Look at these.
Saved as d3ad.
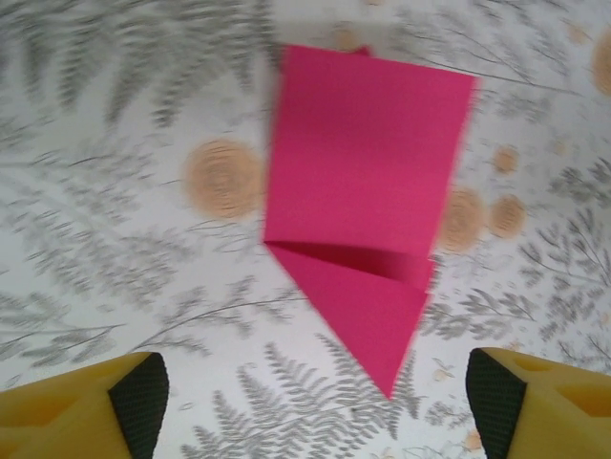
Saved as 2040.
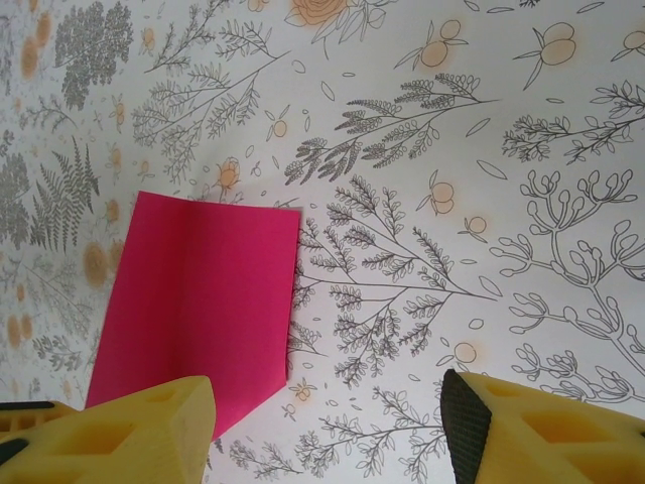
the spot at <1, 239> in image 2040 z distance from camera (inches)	18.4
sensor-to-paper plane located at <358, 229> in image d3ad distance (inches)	7.8
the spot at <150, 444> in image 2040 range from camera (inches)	2.4
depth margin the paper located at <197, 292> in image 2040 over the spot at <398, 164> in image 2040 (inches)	2.5
